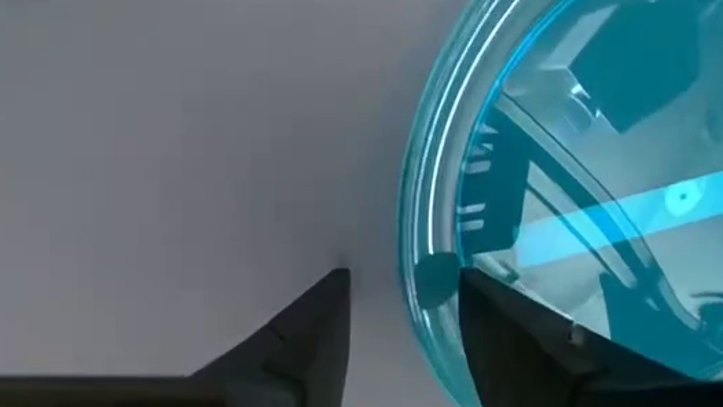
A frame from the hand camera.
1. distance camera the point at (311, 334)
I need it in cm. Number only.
7.0
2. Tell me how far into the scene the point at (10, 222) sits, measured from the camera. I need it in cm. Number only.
9.2
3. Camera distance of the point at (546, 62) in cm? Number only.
10.1
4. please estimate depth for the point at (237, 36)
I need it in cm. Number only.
9.0
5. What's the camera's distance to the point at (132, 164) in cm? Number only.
9.3
